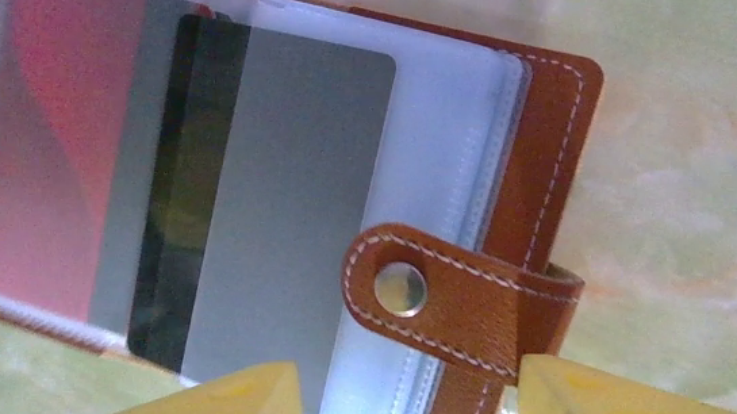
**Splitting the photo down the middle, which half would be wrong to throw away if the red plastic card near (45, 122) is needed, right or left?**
left

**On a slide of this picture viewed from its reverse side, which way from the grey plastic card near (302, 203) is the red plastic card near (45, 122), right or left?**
right

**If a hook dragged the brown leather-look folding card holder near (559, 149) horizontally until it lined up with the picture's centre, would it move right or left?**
left

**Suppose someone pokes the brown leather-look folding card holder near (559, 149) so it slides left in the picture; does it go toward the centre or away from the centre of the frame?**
toward the centre

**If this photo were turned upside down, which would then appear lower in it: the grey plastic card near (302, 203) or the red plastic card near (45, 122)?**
the red plastic card

